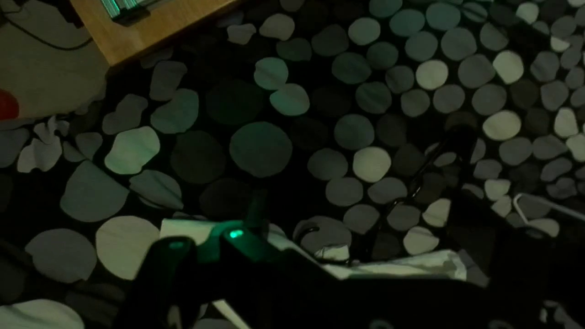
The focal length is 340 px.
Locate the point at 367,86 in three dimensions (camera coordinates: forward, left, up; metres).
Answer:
(0.467, -0.102, 0.110)

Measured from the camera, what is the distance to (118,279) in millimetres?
483

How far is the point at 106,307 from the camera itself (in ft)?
1.590

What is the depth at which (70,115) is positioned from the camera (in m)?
0.599

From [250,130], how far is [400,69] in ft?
0.734

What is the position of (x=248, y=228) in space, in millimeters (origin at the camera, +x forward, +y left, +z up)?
(124, 17, -23)

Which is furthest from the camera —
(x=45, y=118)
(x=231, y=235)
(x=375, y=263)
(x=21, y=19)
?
(x=21, y=19)

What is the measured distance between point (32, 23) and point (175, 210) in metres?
1.101

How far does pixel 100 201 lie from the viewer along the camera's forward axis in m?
0.475

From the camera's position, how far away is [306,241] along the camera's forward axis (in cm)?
50.0

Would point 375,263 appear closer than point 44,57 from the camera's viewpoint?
Yes

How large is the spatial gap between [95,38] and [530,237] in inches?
19.90

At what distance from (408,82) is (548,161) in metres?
0.238

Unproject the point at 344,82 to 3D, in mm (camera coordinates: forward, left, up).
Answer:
(468, -70, 116)

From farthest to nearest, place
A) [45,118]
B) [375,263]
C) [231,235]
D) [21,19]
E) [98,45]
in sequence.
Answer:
[21,19], [45,118], [375,263], [98,45], [231,235]

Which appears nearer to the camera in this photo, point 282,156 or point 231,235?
point 231,235

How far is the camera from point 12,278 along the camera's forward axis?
473mm

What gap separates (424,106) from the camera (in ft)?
1.534

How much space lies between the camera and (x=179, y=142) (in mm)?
479

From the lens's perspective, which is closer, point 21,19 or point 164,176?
point 164,176

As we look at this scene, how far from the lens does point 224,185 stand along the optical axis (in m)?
0.478

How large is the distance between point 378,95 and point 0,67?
1327mm
